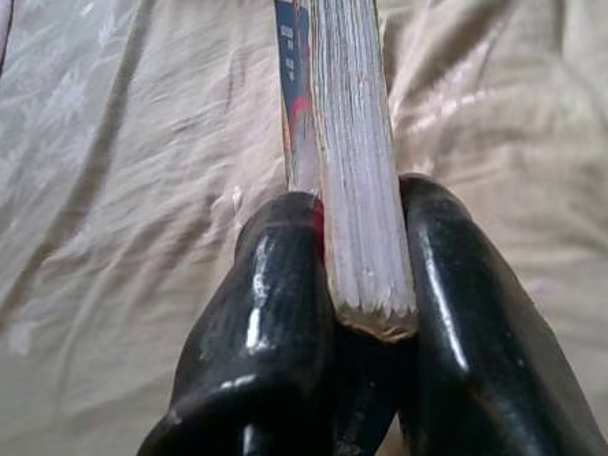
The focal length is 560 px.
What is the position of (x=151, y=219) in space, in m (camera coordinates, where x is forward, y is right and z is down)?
(0.475, -0.130, -0.007)

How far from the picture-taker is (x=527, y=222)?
29.8cm

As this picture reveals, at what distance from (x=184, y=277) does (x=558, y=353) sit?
382mm

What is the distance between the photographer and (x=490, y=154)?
332 millimetres

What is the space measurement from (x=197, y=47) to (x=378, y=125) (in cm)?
52.3

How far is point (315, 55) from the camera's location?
93mm

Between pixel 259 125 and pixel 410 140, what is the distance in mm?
144

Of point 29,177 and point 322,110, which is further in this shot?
point 29,177

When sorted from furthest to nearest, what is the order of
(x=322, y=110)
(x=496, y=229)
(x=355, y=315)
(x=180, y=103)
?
(x=180, y=103) → (x=496, y=229) → (x=322, y=110) → (x=355, y=315)

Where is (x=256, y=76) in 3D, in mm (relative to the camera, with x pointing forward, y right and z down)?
(496, -42, -136)

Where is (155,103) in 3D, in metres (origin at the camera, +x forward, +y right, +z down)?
(0.558, -0.148, -0.124)

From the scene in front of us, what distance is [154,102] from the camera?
1.839 feet

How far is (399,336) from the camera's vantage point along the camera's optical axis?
2.47 inches

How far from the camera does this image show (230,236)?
417 mm

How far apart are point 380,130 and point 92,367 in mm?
408

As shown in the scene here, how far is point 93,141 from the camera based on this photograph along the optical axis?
58.1 cm

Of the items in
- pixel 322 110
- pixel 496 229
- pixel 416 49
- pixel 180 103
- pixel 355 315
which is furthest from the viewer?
pixel 180 103

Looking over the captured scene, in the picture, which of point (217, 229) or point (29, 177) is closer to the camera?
point (217, 229)

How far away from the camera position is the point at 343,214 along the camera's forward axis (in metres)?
0.072

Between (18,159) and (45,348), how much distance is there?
27.3 cm

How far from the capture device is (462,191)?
33.1cm

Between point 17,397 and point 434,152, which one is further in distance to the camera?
point 17,397

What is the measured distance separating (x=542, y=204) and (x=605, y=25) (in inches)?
5.35
